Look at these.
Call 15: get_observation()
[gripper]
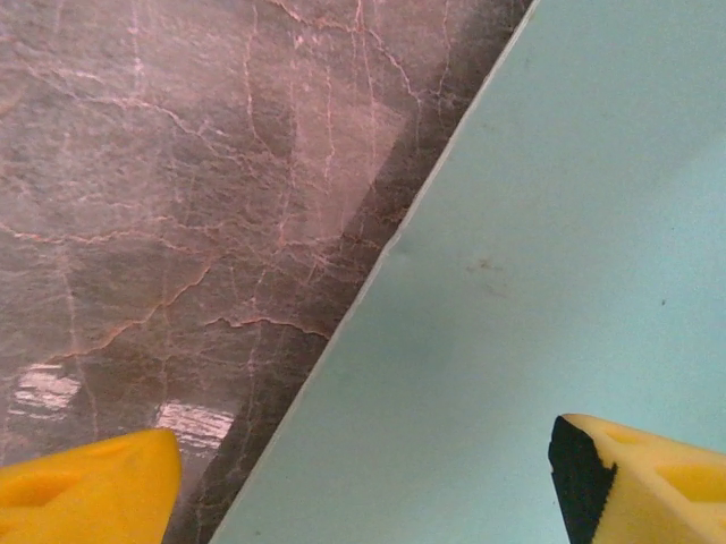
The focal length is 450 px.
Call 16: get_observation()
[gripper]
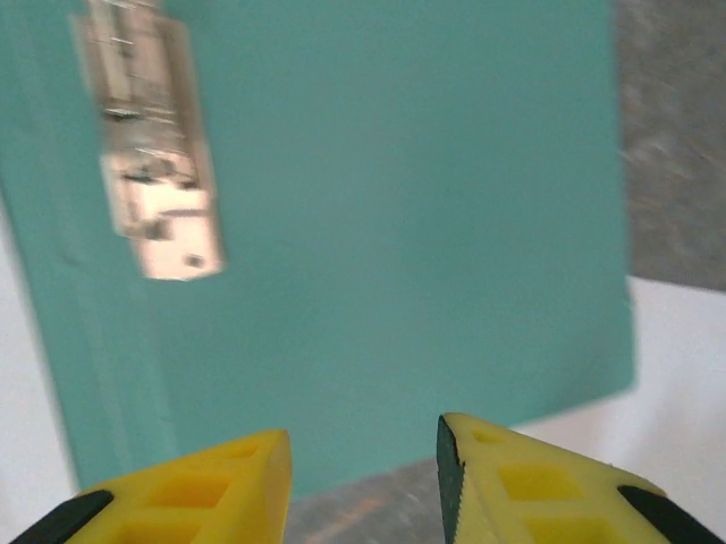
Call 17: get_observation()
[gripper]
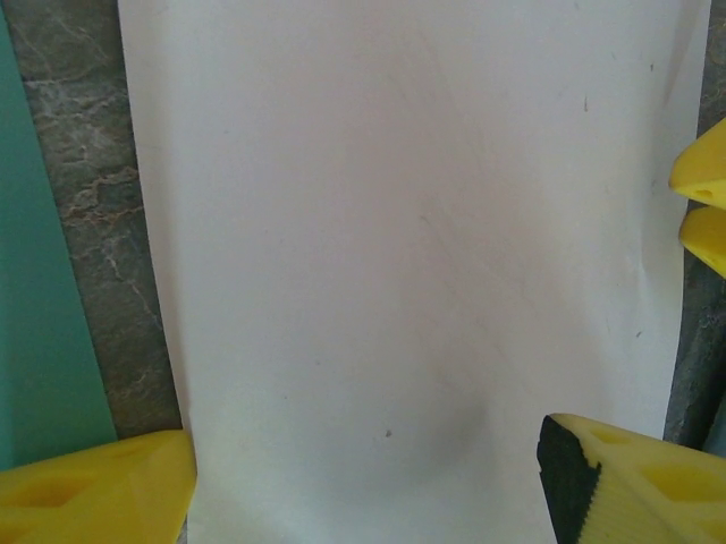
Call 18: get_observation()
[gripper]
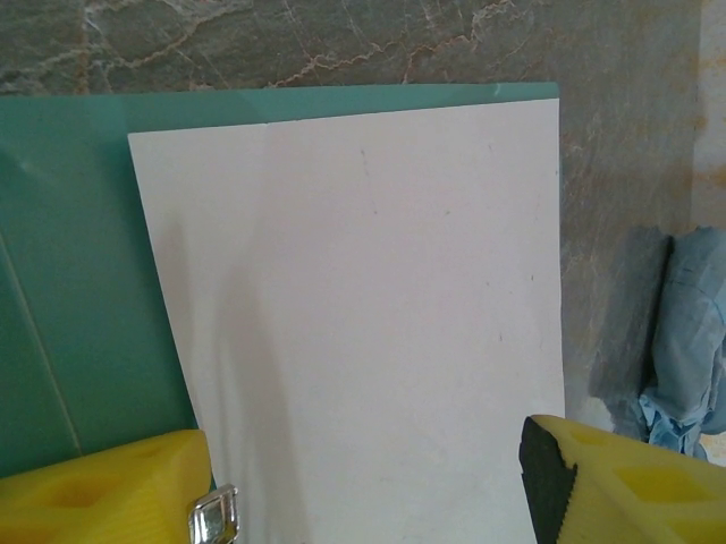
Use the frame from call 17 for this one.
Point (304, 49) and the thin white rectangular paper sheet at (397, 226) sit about five centimetres from each other.
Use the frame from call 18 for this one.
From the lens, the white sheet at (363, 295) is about thirteen centimetres away.
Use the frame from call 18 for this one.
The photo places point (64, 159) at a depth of eight centimetres.
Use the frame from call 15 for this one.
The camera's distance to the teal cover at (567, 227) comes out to twelve centimetres.
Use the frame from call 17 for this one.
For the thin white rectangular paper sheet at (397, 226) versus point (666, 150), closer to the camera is the thin white rectangular paper sheet at (397, 226).
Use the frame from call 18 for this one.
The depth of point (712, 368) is forty-one centimetres.
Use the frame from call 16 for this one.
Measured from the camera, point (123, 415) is eighteen centimetres away.
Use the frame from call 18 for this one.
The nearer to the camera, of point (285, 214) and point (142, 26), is point (142, 26).
